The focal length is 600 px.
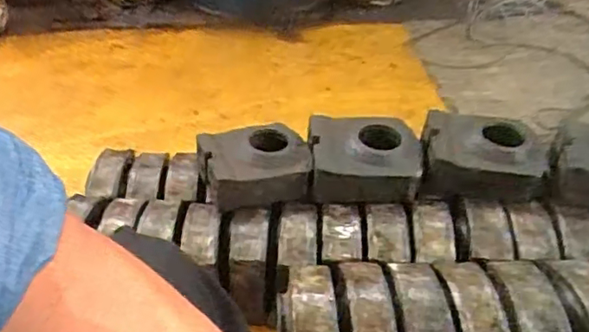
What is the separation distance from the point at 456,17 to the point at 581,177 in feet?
4.168

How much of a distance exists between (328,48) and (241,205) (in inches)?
41.39

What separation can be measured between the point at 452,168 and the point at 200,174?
0.447 m

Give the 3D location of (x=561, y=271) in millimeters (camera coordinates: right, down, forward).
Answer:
(394, 163, 968)

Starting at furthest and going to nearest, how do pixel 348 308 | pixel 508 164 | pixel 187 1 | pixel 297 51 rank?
pixel 187 1 → pixel 297 51 → pixel 508 164 → pixel 348 308

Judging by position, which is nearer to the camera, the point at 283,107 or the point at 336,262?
the point at 336,262

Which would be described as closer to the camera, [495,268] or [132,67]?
[495,268]

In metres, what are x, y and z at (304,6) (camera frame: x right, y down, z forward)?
(0.025, -0.632, 2.500)

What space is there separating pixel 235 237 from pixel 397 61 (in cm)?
119.2

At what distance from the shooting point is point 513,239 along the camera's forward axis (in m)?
1.026

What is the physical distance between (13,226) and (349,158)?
2.772 feet

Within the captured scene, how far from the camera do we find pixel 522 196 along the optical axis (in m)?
1.120

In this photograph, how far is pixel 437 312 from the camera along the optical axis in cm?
88.6

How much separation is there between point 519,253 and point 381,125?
31.7 cm

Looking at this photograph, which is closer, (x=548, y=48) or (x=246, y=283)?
(x=246, y=283)

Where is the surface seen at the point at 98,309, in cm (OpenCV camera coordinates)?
(-10.5, 7.7, 30.3)

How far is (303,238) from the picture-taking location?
1016mm

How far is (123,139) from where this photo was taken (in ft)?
5.770

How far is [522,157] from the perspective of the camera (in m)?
1.108

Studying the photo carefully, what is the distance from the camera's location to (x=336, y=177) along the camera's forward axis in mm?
1073

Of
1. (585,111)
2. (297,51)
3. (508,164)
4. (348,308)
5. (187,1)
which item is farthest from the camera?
(187,1)

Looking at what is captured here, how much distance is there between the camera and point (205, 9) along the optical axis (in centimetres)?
236.6

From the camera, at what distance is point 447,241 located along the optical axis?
1001mm
